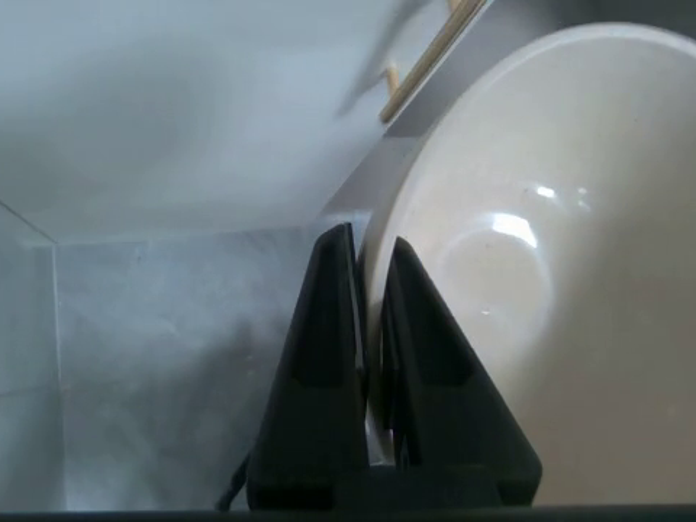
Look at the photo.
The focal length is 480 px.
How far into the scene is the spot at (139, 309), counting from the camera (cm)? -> Approximately 78.7cm
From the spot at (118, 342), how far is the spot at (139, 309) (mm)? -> Approximately 64mm
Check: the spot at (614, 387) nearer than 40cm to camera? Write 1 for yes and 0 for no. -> 1
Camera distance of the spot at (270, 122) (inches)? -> Approximately 15.7in
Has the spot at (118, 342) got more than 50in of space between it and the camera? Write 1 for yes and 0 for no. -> 0
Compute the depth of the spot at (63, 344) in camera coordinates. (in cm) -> Approximately 74.3cm
